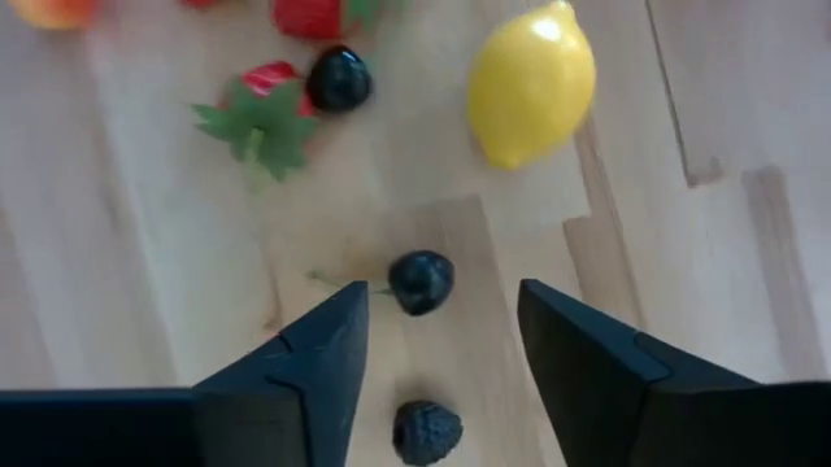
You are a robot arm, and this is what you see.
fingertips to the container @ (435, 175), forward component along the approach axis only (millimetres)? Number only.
container not visible

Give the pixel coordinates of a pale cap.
pale cap not visible

Where in the image can you see a dark berry?
(422, 280)

